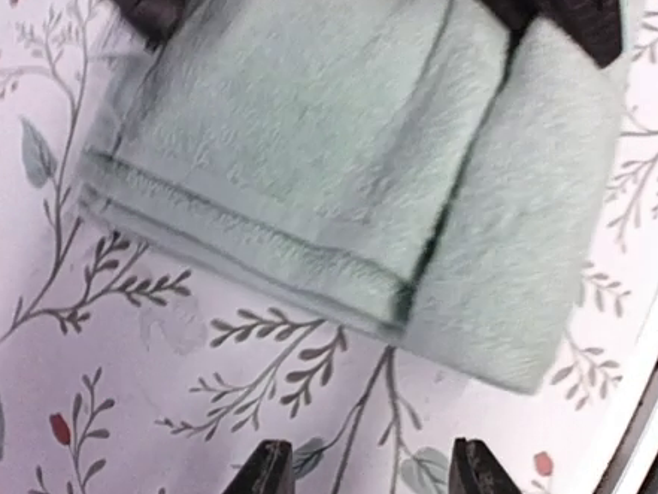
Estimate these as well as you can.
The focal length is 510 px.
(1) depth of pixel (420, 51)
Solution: The distance between the lens and pixel (420, 51) is 13.1 cm.
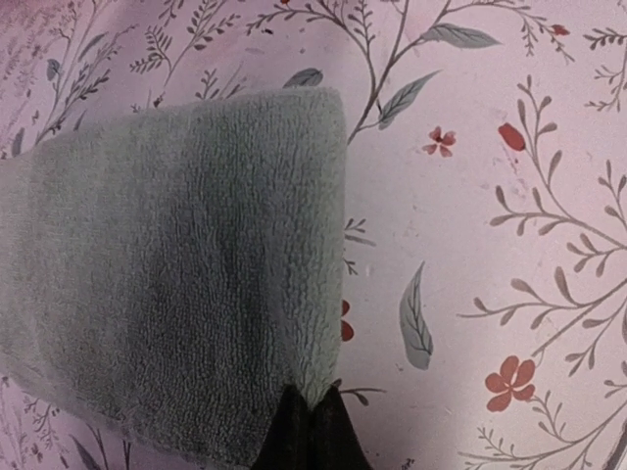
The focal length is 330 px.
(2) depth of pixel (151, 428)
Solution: The distance between the lens and pixel (151, 428) is 10.9 cm.
